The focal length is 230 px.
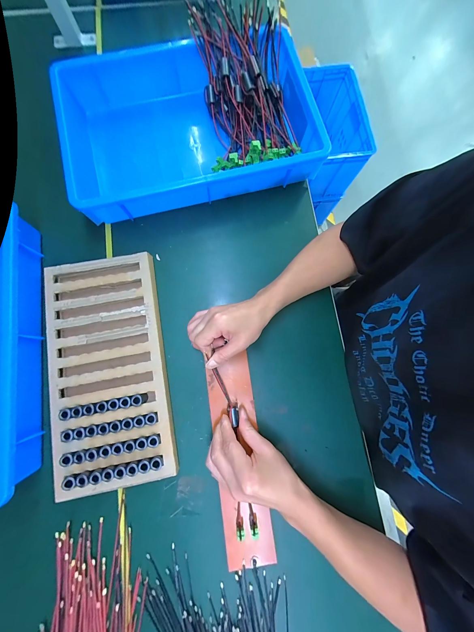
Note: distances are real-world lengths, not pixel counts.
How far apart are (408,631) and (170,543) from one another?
0.307 m

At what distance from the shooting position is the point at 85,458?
0.335 m

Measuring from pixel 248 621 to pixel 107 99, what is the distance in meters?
0.892

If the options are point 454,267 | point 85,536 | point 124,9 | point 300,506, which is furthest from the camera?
point 124,9

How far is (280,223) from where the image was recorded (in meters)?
0.438

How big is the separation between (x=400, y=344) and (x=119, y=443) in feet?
1.315

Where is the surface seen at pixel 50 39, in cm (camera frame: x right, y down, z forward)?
(-38.0, -56.2, 46.8)

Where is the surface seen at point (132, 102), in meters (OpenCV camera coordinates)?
(-0.203, -0.415, 0.446)

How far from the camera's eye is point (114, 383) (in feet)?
1.227

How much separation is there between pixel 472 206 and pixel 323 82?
935 mm

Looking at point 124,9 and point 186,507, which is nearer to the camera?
point 186,507

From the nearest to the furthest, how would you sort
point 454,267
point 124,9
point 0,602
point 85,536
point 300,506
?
point 454,267
point 300,506
point 85,536
point 0,602
point 124,9

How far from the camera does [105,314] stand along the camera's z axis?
1.246ft

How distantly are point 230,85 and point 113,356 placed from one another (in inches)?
20.25

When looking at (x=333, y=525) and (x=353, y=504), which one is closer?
(x=333, y=525)

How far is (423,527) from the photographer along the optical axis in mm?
265

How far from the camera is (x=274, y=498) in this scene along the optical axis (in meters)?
0.287

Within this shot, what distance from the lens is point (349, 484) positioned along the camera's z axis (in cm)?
35.4

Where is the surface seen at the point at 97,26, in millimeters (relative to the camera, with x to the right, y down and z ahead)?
(-293, -607, 481)

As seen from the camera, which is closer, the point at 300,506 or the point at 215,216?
the point at 300,506

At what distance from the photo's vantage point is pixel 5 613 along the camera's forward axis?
1.255 feet

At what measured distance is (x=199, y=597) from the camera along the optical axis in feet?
1.086

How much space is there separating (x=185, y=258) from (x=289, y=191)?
0.243 m
